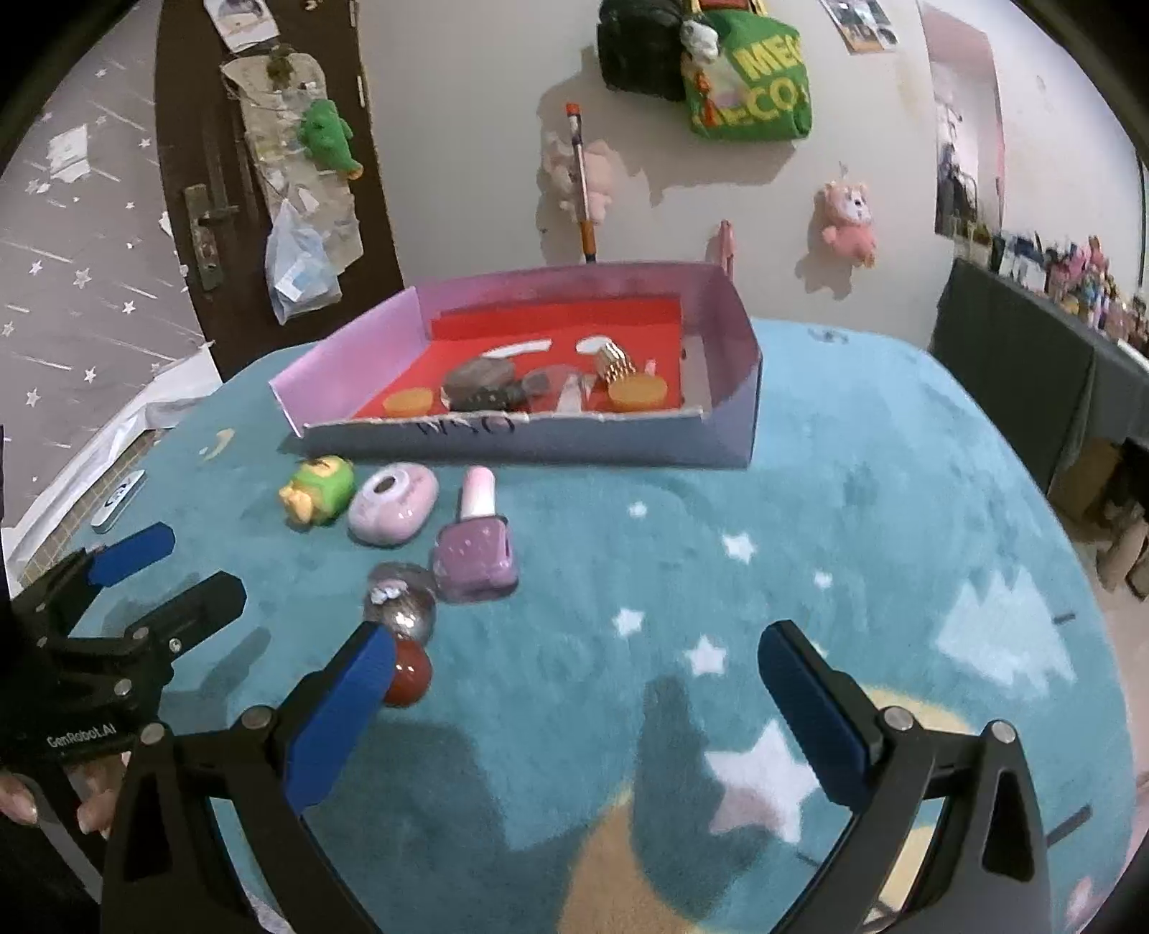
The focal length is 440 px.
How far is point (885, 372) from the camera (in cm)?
30.7
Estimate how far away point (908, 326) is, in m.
1.033
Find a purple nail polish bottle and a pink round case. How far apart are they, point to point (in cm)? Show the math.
Purple nail polish bottle: at (472, 559), depth: about 17.9 cm
Pink round case: at (393, 504), depth: about 20.6 cm
Gap across the image: about 5.3 cm
Depth gap = 20.6 - 17.9 = 2.7 cm
Straight-line distance = sqrt(gap across the image^2 + depth gap^2) = sqrt(5.3^2 + 2.7^2) = 5.9 cm
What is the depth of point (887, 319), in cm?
104.7
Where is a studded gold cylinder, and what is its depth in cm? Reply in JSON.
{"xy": [612, 364], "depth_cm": 29.1}
